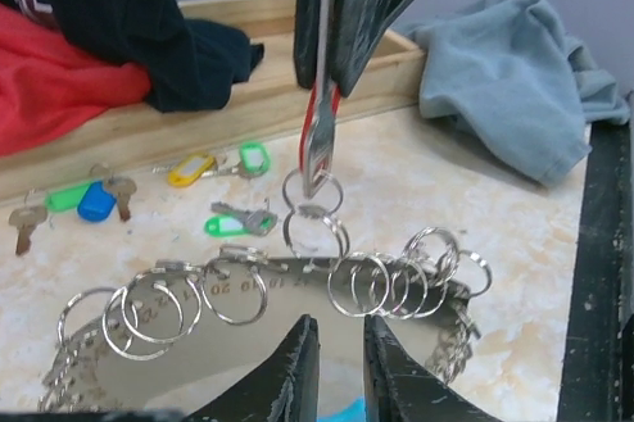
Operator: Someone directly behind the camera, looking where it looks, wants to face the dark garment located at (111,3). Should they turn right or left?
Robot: left
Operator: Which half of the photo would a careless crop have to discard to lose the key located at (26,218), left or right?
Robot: left
